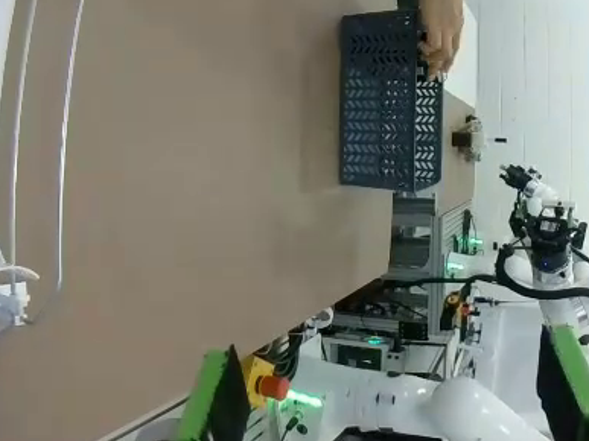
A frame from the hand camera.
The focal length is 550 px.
Q: Which is closer: point 329,414, point 221,67? Reply in plain English.
A: The closer one is point 221,67.
Q: Say the depth of point 455,314. Reply in plain English.
A: 2863 millimeters, roughly.
Q: Point 38,388 — depth? Reply in plain English.
A: Estimated at 366 millimeters.
Q: Does point 366,219 lie beyond 2000 millimeters of the camera? True or false?
A: false
Q: Guess how far point 279,161 is from the lens. Reply in plain English.
A: The depth is 687 millimeters.
Q: Distance of point 544,256 from the lens? Reply in plain English.
A: Looks like 994 millimeters.
